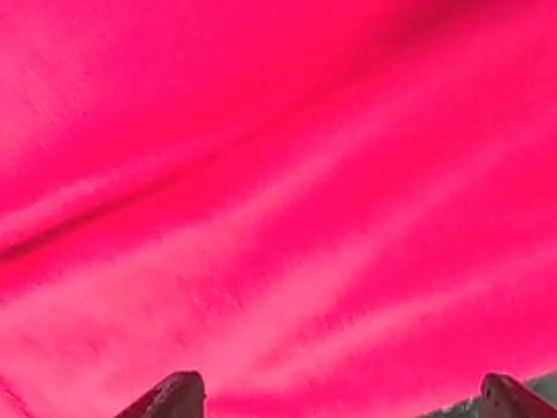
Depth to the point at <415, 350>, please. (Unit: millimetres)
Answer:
217
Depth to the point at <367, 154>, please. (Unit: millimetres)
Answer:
188
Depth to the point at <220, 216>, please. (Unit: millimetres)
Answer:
200
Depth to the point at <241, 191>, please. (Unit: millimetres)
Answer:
195
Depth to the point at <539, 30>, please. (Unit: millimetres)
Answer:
172
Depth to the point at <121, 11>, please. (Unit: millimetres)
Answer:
178
